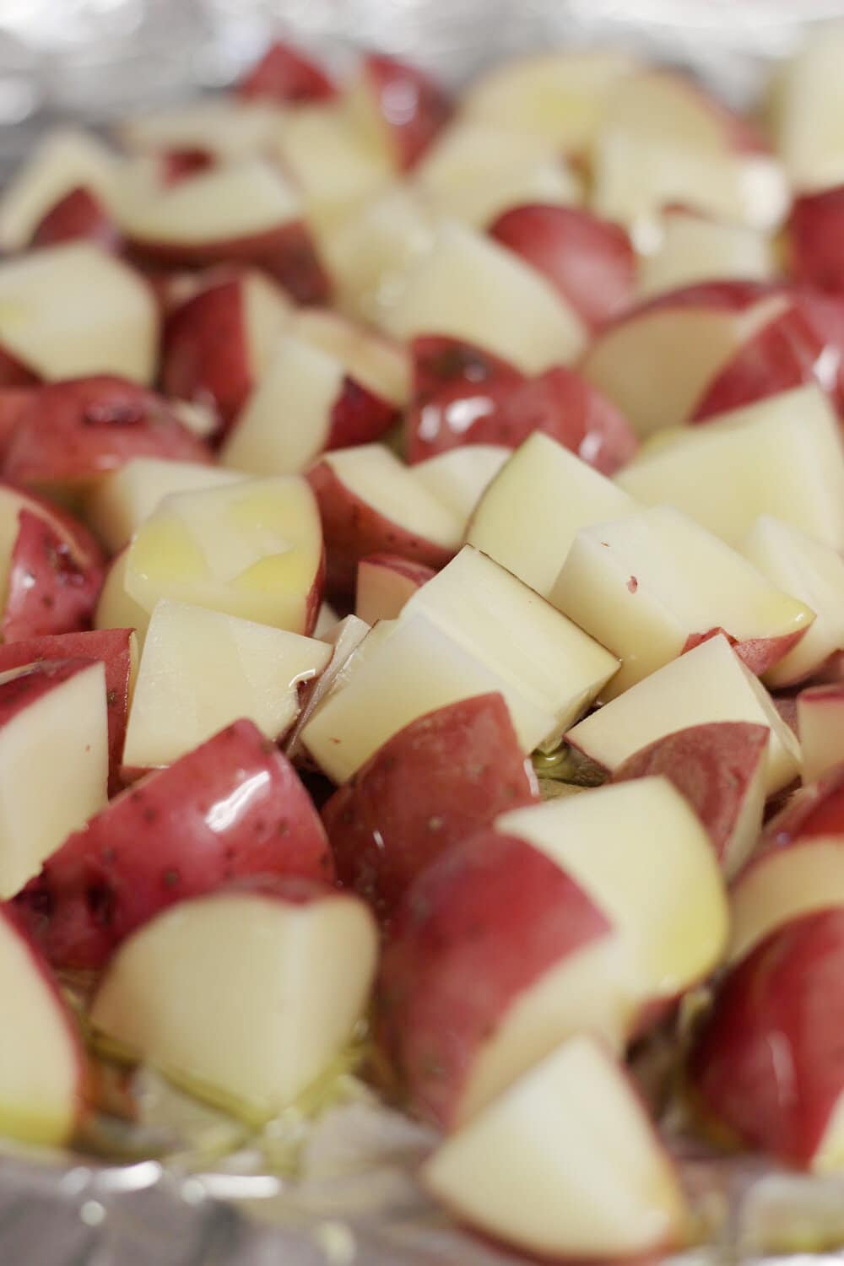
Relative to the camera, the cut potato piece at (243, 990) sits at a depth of 23.5 cm.
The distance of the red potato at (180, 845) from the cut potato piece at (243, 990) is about 2.3 cm.
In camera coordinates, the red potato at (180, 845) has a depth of 25.0 cm.
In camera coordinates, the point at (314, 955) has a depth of 23.4 cm.
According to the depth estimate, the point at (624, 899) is 23.2 cm from the camera.
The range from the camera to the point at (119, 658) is 27.7 cm.
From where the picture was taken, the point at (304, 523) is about 29.8 cm away.
